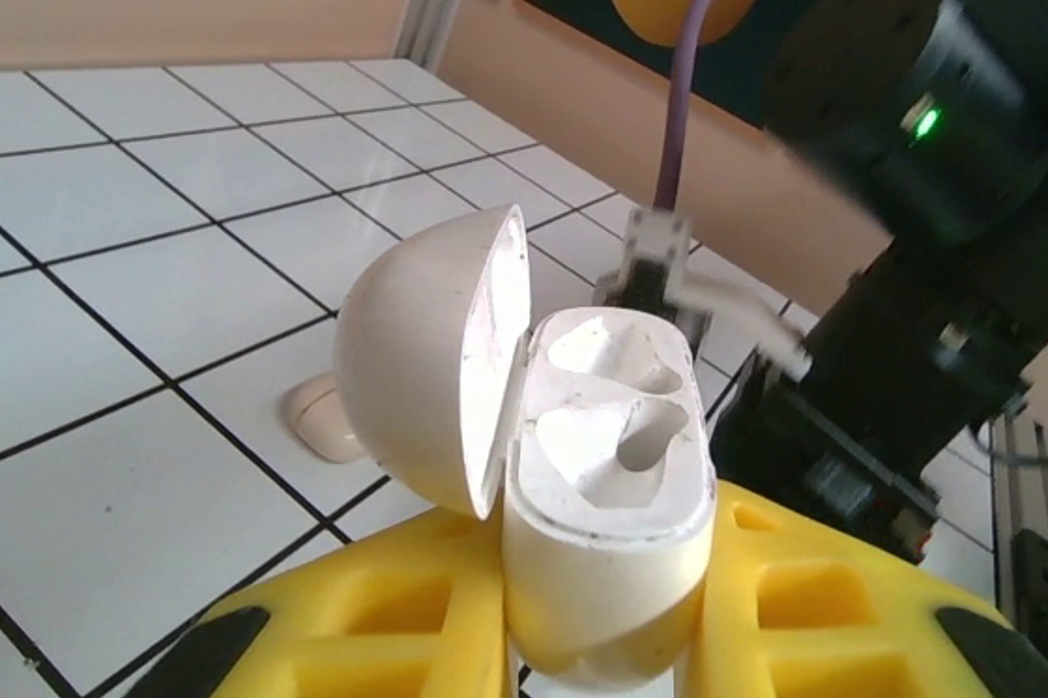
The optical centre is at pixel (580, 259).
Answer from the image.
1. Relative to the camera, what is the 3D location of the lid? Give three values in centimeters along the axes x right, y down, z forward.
(-1.3, 0.6, 6.8)
